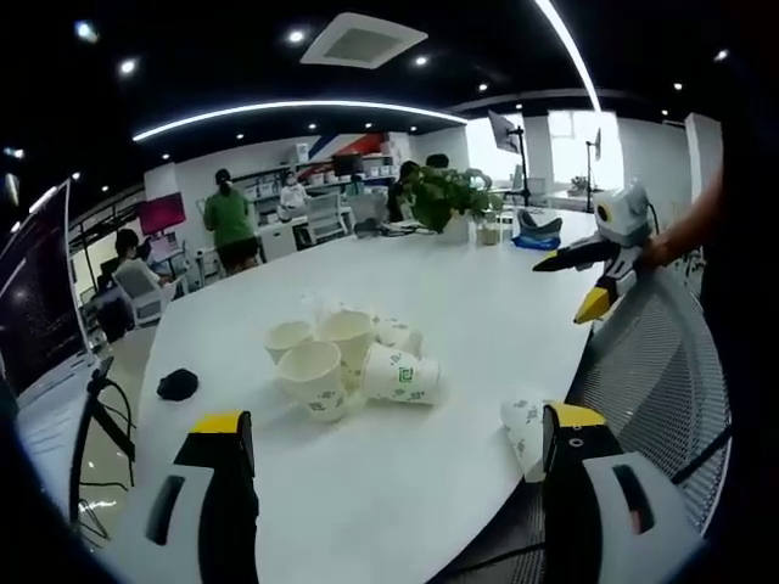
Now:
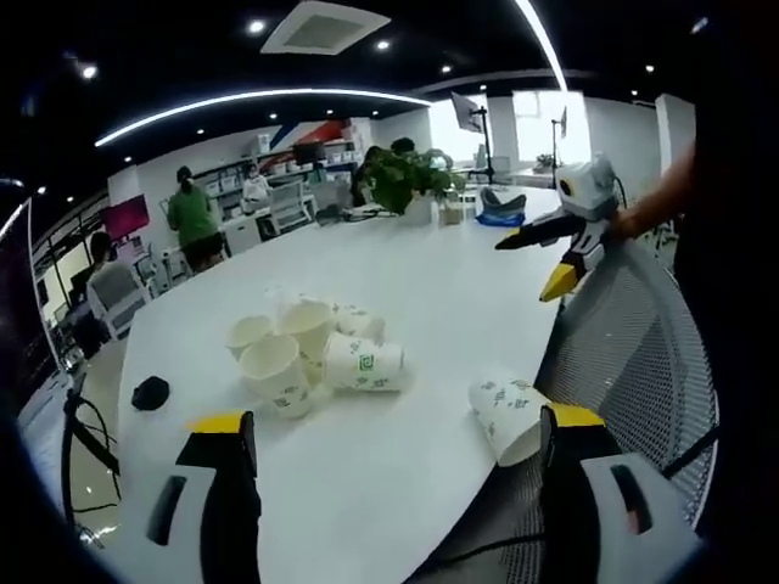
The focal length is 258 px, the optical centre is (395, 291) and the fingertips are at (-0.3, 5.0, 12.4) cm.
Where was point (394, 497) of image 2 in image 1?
[420, 506]
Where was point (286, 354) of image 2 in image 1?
[327, 360]
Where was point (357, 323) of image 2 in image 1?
[397, 335]
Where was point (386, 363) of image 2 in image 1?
[424, 377]
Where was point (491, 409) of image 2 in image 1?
[523, 427]
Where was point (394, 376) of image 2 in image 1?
[430, 390]
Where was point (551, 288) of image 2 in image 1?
[586, 311]
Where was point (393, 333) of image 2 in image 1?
[430, 348]
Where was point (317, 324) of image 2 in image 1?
[358, 333]
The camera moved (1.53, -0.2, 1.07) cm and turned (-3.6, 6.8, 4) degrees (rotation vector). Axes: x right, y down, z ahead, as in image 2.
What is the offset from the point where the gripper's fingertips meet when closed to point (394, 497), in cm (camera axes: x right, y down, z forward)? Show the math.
In image 1: (420, 506)
Lens distortion: too large to triangulate
Depth ≈ 17.6 cm
Right of the camera ≈ -0.1 cm
Down from the camera ≈ 18.3 cm
Offset = (right, down, depth) − fingertips = (-0.1, 18.3, 17.6) − (-0.3, 5.0, 12.4) = (0.2, 13.3, 5.2) cm
Between the fingers? no
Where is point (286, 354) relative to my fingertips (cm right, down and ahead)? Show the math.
In image 1: (327, 360)
Lens distortion: too large to triangulate
Depth ≈ 27.6 cm
Right of the camera ≈ -12.7 cm
Down from the camera ≈ 7.4 cm
Offset = (right, down, depth) − fingertips = (-12.7, 7.4, 27.6) − (-0.3, 5.0, 12.4) = (-12.4, 2.4, 15.2) cm
Between the fingers? no
